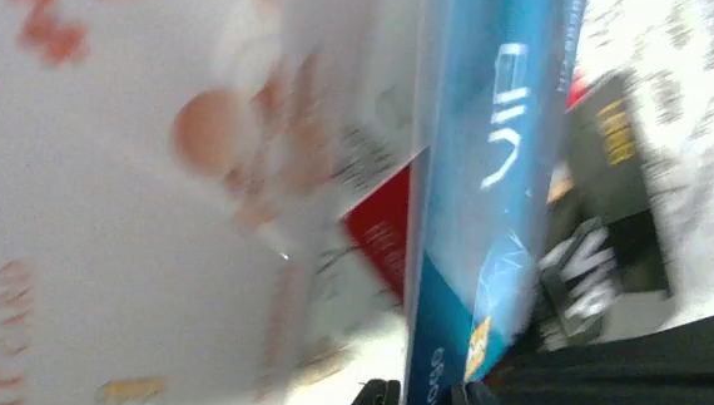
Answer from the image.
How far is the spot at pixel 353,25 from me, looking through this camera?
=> 8.0 centimetres
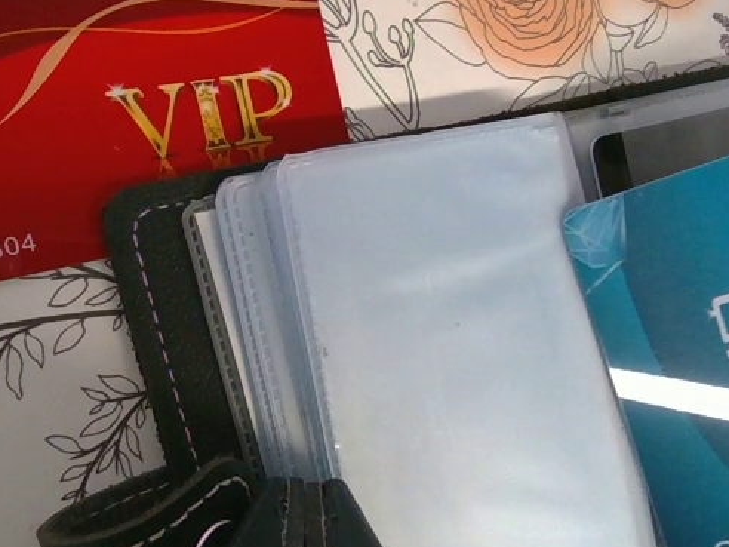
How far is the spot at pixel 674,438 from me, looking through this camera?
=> 11.7 centimetres
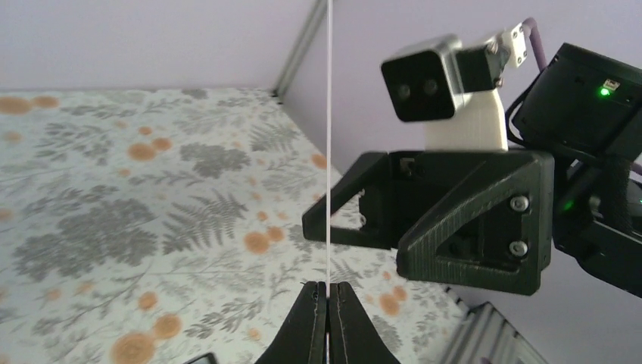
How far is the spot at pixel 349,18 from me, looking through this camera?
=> 74.0 centimetres
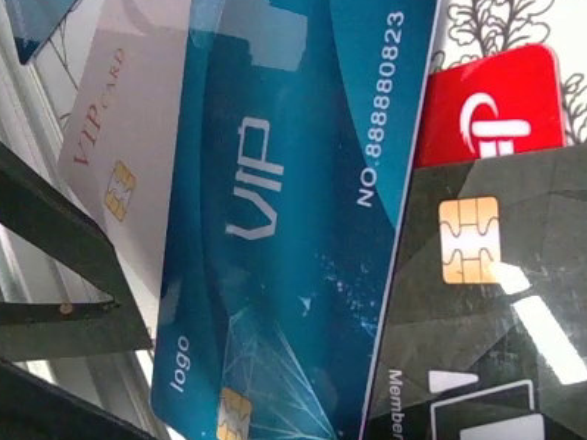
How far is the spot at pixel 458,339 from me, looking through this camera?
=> 8.3 centimetres
